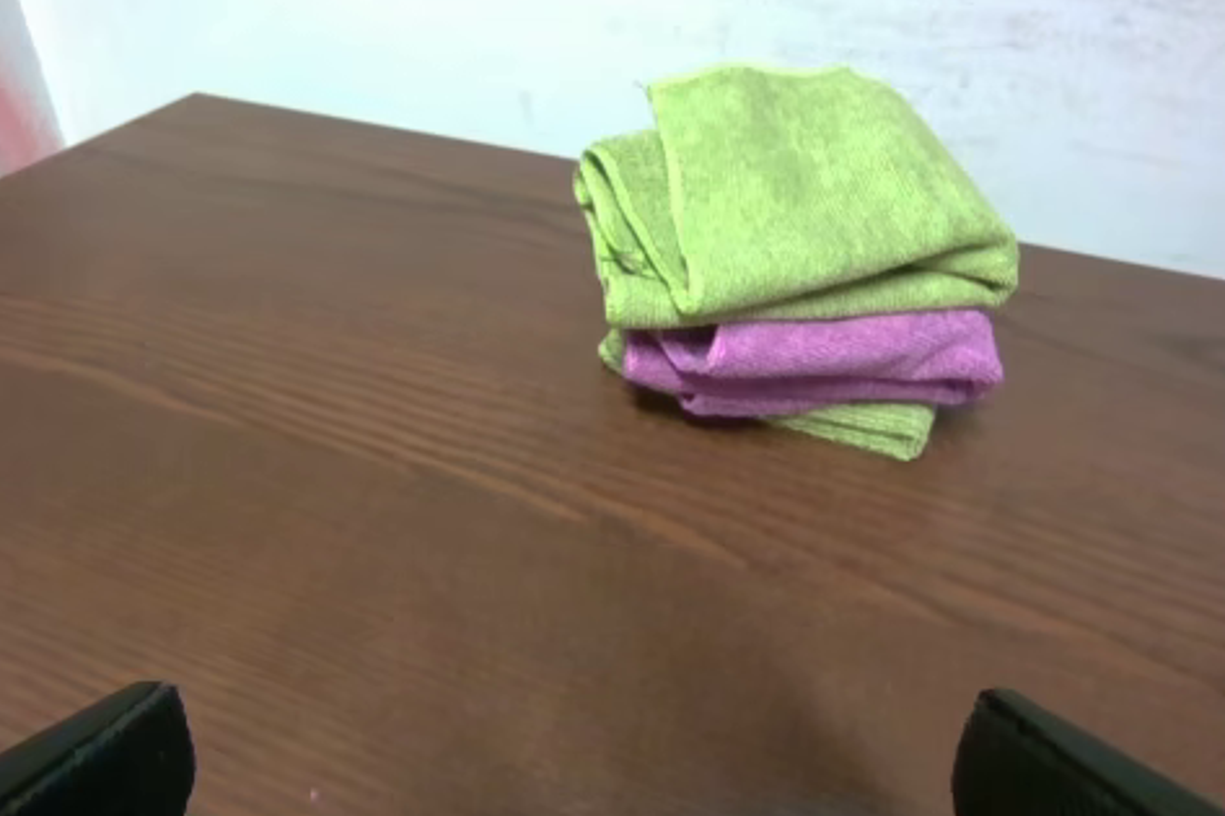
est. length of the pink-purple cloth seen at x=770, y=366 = 14.6 centimeters.
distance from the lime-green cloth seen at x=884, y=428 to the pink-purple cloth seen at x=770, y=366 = 7.3 centimeters.
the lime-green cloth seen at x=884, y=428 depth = 36.1 centimeters.
